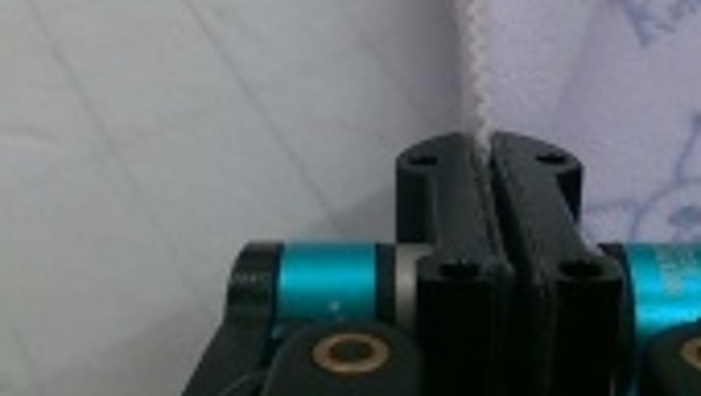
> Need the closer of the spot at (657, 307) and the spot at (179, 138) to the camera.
The spot at (657, 307)
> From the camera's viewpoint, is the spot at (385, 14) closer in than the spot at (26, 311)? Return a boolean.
False
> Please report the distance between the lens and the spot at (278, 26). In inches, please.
About 5.2 inches
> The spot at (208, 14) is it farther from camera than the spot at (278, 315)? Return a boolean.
True
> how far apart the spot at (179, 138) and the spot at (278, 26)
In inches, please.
About 1.0 inches
